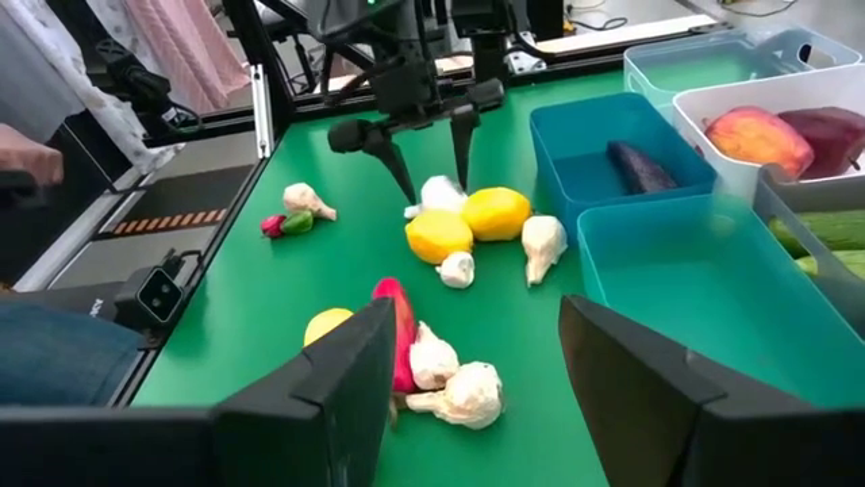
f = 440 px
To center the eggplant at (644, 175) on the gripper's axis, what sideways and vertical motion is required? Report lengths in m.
right 0.198 / down 0.032
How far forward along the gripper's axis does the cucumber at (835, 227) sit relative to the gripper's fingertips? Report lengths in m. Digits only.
0.218
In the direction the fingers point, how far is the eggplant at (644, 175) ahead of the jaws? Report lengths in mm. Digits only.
333
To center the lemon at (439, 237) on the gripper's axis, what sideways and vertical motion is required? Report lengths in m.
left 0.004 / down 0.082
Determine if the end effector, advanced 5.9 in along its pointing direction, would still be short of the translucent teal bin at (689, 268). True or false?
true
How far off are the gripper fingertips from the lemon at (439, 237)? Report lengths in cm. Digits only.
30.1
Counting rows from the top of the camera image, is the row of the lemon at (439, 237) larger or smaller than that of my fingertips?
smaller
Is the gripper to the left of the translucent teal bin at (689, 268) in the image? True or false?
true
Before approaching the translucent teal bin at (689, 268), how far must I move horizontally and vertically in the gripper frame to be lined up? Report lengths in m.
right 0.210 / down 0.095
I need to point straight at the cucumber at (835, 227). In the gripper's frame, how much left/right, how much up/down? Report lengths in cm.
right 29.5 / down 4.9
